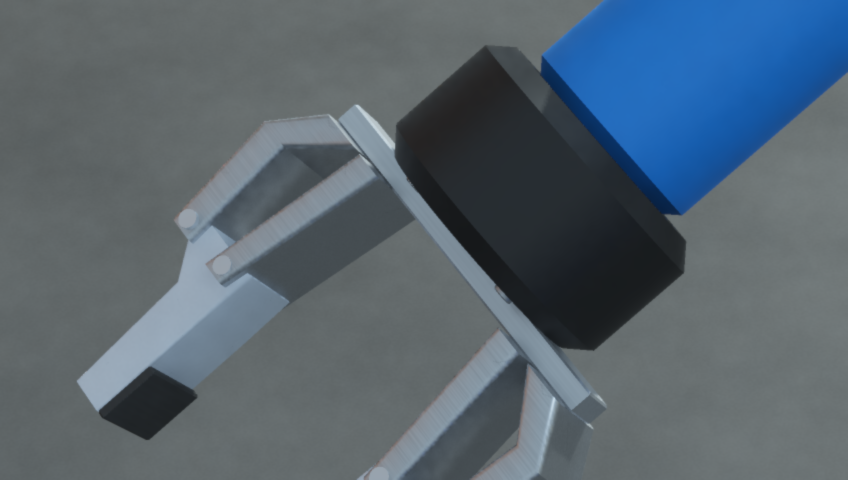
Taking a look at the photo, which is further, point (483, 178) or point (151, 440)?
point (151, 440)

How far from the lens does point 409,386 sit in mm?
751

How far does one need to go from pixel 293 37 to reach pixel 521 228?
1.331 ft

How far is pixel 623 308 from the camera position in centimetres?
54.6

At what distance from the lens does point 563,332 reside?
54.2cm

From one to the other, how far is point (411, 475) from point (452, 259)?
4.9 centimetres

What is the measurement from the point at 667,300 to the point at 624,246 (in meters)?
0.251

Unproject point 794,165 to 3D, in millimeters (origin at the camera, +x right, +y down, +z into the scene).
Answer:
(122, -24, 842)

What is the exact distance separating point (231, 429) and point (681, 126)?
0.242m

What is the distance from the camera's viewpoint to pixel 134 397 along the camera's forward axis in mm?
573

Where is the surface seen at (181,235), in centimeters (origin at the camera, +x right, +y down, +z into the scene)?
(-7.8, -0.1, 82.1)

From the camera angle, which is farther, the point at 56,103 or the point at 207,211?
the point at 56,103

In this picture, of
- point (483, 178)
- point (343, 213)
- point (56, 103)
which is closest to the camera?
point (483, 178)

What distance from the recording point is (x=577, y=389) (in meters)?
0.538

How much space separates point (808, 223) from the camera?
2.671 feet

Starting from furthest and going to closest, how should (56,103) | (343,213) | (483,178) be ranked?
(56,103), (343,213), (483,178)

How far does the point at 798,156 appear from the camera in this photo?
0.847m

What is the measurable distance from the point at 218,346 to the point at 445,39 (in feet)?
1.156

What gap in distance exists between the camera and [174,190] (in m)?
0.842

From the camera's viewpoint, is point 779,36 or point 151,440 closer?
point 779,36

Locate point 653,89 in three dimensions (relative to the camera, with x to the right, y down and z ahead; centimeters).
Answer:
(4.8, -3.1, 53.5)

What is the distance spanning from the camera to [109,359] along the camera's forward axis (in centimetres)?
57.6

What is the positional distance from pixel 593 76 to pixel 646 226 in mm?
34
